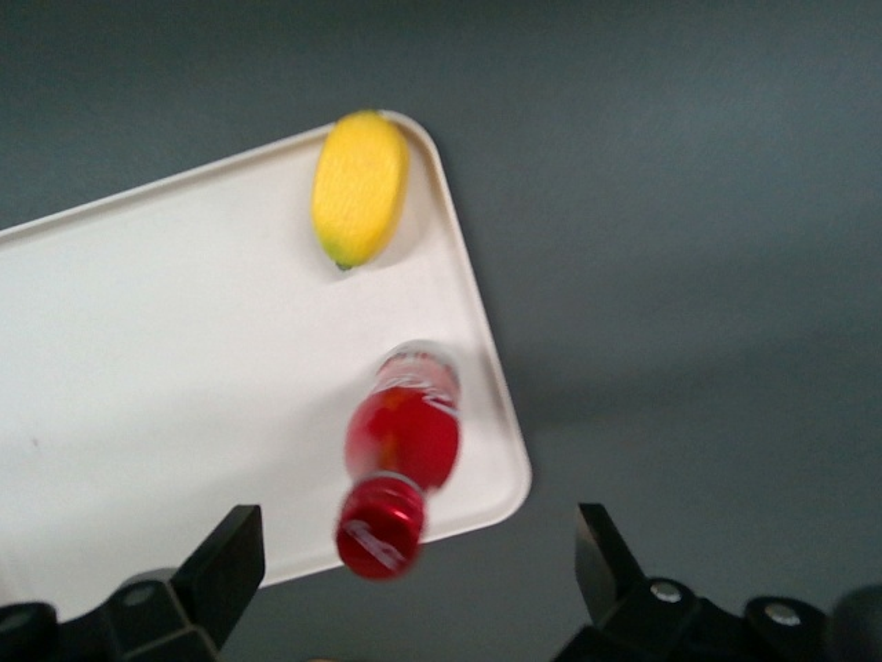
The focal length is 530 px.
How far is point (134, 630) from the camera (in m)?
0.086
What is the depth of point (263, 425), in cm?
34.3
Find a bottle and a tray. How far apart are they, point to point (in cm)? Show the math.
Bottle: pixel (403, 433), depth ~ 22.2 cm
Tray: pixel (190, 355), depth ~ 33.5 cm
Offset in the image plane ~ 14.7 cm
Depth offset = 33.5 - 22.2 = 11.3 cm
Total distance = sqrt(offset in the image plane**2 + depth offset**2) = sqrt(14.7**2 + 11.3**2) = 18.5 cm
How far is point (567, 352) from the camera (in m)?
0.340
